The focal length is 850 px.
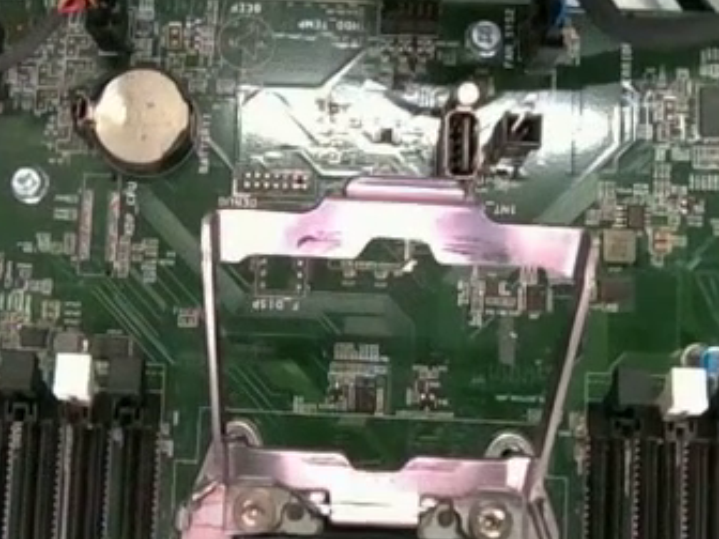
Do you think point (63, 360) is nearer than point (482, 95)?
Yes

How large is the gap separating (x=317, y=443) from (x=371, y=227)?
59mm

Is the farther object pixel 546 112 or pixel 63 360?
pixel 546 112

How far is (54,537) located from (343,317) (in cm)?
7.3

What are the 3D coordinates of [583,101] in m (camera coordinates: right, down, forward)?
(0.047, -0.035, 0.184)

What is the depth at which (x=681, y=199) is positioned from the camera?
0.597ft

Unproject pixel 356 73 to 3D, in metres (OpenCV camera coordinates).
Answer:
(-0.001, -0.041, 0.183)

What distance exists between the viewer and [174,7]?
0.605 ft

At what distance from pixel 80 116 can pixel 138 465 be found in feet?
0.236

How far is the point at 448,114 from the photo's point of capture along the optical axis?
0.169 metres

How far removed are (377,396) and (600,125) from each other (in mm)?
74

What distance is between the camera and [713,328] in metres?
0.178

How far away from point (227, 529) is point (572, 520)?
0.226ft

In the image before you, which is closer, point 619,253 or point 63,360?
point 63,360

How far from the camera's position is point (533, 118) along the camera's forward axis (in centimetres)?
17.5

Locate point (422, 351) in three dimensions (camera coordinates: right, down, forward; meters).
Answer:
(0.013, 0.017, 0.175)

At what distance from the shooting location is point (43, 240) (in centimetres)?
17.6

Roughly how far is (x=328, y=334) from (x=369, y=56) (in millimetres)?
60

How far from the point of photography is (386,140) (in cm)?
18.1

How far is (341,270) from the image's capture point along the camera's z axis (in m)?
0.177

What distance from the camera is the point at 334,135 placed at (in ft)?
0.594
